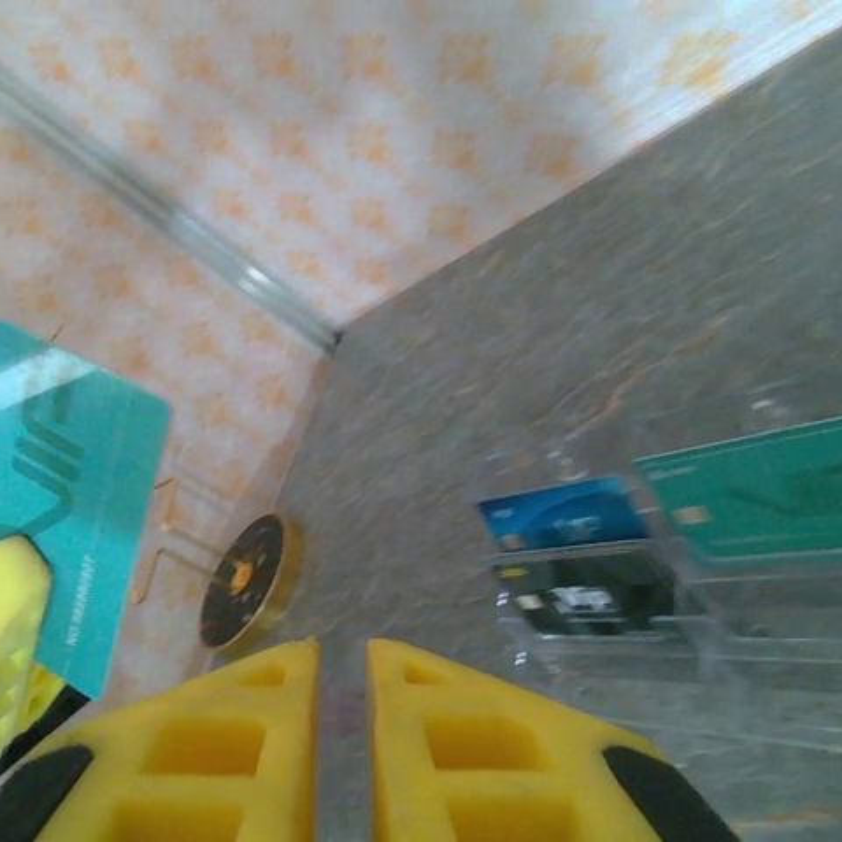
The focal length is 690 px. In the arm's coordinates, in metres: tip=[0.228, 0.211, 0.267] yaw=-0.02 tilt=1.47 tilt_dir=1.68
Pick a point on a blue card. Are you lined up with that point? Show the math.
Blue card: pixel (565, 513)
Going straight down, the gripper lands: right of the image
Gap right in the image: about -0.040 m
Gap up in the image: about 0.180 m
Image right, in the arm's axes = (cos(yaw), sin(yaw)) = (cos(-0.02), sin(-0.02)) = (1.000, -0.020)
Image up, in the arm's axes = (-sin(yaw), cos(yaw)) = (0.020, 1.000)
Move = gap right * image right + gap up * image up = -0.040 * (1.000, -0.020) + 0.180 * (0.020, 1.000) = (-0.036, 0.181) m
New position = tip + move = (0.228, 0.211) + (-0.036, 0.181) = (0.192, 0.392) m
Length of the move = sqrt((-0.036)^2 + 0.181^2) = 0.185 m
Lined up (within 0.02 m)? 0.185 >= 0.02, so no
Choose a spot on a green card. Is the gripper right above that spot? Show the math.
Green card: pixel (776, 492)
Going straight down, the gripper lands: right of the image
Gap right in the image: about 0.038 m (measured in the arm's xy plane; from this camera angle, the point appears left of the landing spot)
Gap up in the image: about 0.133 m
Image right, in the arm's axes = (cos(yaw), sin(yaw)) = (cos(-0.02), sin(-0.02)) = (1.000, -0.020)
Image up, in the arm's axes = (-sin(yaw), cos(yaw)) = (0.020, 1.000)
Move = gap right * image right + gap up * image up = 0.038 * (1.000, -0.020) + 0.133 * (0.020, 1.000) = (0.041, 0.132) m
New position = tip + move = (0.228, 0.211) + (0.041, 0.132) = (0.269, 0.343) m
Length of the move = sqrt(0.041^2 + 0.132^2) = 0.138 m
Lined up (within 0.02 m)? 0.138 >= 0.02, so no
